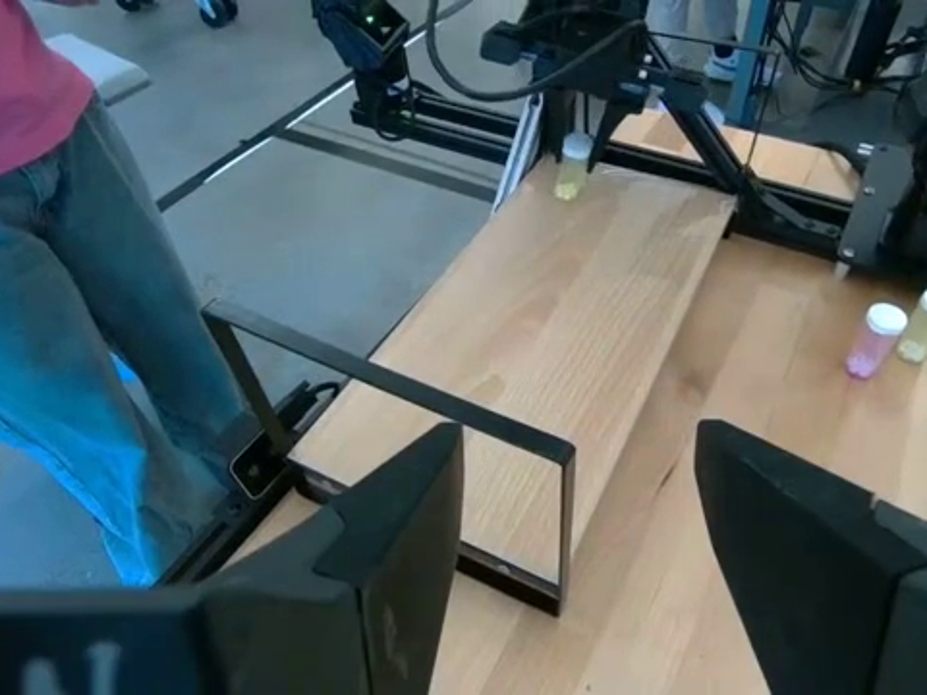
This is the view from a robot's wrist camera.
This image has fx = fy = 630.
how far left-right is the round white cap at (885, 317) relative to the hand
[inches] -> Right: 9.8 in
remaining end effector advance to the round white cap at (885, 317) in inches? -> 13.4 in
